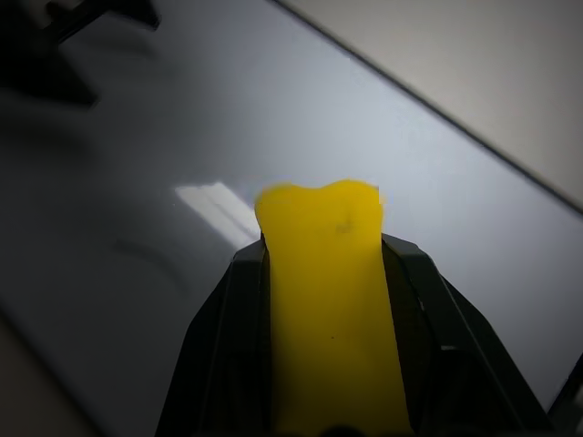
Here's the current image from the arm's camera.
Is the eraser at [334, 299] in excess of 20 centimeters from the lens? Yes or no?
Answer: No
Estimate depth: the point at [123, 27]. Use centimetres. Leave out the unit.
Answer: 18.5
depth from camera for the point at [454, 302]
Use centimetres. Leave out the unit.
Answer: 6.8
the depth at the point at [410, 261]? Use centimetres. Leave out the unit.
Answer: 8.0
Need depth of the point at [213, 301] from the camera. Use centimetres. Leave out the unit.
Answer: 7.2
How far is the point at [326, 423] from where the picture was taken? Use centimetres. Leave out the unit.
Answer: 7.2
